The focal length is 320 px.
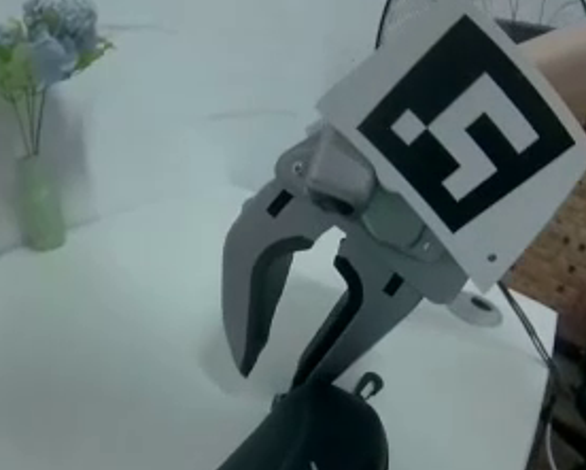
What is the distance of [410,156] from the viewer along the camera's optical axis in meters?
0.106

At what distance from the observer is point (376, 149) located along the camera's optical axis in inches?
4.37

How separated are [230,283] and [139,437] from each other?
113 millimetres

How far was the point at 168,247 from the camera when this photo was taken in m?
0.392

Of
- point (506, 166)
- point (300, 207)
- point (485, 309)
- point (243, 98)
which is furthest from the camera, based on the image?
point (243, 98)

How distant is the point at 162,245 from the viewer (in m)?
0.397

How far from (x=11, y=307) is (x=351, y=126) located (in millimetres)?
360

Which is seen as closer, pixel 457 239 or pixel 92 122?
pixel 457 239

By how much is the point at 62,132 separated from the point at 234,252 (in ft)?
1.337

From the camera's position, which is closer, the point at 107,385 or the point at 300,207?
the point at 300,207

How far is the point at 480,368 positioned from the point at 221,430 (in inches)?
8.47

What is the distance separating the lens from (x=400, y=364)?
0.235m

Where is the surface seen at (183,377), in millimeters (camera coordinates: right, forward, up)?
(-79, 206, -100)

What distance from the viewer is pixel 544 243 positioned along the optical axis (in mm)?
1370

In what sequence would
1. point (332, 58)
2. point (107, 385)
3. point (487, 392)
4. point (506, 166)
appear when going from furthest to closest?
point (332, 58)
point (487, 392)
point (107, 385)
point (506, 166)

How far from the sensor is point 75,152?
1.403 ft

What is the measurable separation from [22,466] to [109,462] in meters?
0.060

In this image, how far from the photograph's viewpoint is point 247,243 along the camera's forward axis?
0.171 metres

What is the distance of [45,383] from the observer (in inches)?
7.18

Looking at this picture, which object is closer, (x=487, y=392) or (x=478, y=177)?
(x=478, y=177)

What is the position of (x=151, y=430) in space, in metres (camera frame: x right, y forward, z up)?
(-0.088, 0.162, -0.118)

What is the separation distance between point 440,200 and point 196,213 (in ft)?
1.464

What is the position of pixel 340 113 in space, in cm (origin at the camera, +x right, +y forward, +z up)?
(1.6, 11.2, 4.1)
